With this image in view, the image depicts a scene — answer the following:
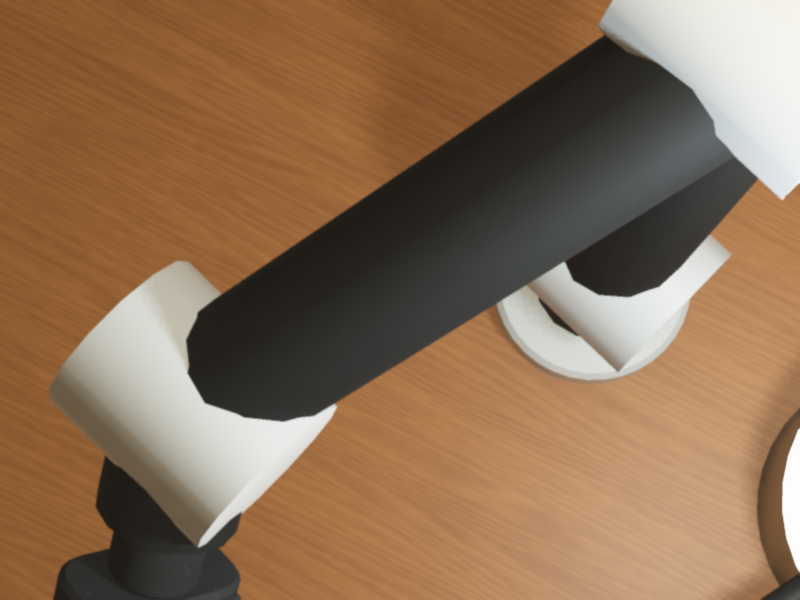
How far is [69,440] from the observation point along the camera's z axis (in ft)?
4.594

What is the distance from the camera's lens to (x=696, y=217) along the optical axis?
104.2cm

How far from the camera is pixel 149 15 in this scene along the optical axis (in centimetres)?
144.3

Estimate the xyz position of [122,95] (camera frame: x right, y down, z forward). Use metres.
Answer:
(-0.196, -0.145, 1.435)

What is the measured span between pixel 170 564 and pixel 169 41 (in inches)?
19.02

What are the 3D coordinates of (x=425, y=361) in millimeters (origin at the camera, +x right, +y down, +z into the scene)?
(18, 43, 1407)

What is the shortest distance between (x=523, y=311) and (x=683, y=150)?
0.492m

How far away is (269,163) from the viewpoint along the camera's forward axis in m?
1.427

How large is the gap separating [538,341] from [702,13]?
0.544 meters

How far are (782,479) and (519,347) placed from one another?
8.02 inches

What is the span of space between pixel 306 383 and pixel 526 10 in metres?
0.527

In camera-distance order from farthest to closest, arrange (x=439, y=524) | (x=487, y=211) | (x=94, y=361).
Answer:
1. (x=439, y=524)
2. (x=94, y=361)
3. (x=487, y=211)

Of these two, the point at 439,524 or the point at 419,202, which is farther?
the point at 439,524

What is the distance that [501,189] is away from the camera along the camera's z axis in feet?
3.023

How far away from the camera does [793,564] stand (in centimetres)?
128.1

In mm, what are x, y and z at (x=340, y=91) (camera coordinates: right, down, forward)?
(-42, -147, 1434)

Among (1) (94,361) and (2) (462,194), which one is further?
(1) (94,361)

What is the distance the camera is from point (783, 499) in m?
1.277

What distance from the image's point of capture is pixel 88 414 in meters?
1.036

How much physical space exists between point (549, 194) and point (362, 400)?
0.512 meters

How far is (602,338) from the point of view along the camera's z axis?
1231 mm

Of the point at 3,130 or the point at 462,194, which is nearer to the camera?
the point at 462,194

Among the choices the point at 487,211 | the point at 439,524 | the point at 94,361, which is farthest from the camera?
the point at 439,524
